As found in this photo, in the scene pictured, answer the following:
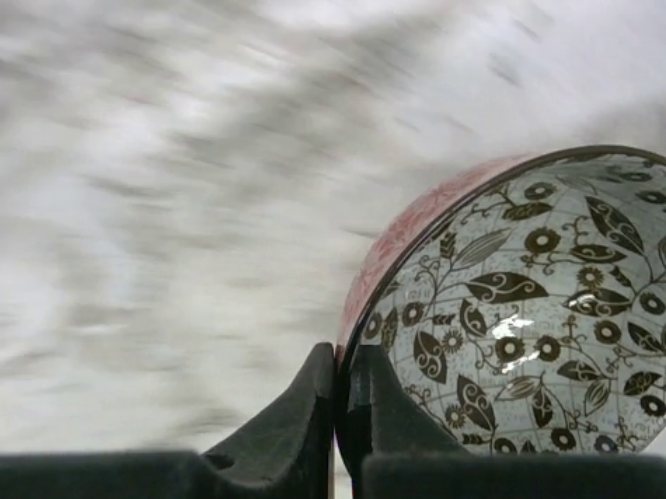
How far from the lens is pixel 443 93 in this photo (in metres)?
0.236

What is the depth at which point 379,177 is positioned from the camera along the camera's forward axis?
24.9cm

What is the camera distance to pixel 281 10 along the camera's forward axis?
23.4cm

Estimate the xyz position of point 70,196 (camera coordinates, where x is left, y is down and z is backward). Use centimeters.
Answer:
(12.2, -2.4, -26.7)

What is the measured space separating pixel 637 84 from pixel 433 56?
3.40 inches

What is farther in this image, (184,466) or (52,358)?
(52,358)

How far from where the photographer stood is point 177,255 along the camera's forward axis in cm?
27.1

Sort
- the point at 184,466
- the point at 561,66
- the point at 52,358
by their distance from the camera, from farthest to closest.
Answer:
the point at 52,358, the point at 561,66, the point at 184,466

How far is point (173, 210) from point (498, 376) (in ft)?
0.541

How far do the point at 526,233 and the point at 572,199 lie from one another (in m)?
0.017

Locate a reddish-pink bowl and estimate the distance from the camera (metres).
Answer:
[554, 299], 0.181 metres

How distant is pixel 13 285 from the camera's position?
0.932 ft

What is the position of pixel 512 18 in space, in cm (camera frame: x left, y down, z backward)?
(-7.3, -9.4, -22.5)

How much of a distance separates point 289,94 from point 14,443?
24.8cm

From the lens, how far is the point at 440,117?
0.784 ft

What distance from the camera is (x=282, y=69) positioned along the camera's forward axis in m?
0.240

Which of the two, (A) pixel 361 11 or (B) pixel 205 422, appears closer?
(A) pixel 361 11

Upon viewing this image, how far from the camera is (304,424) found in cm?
8.9
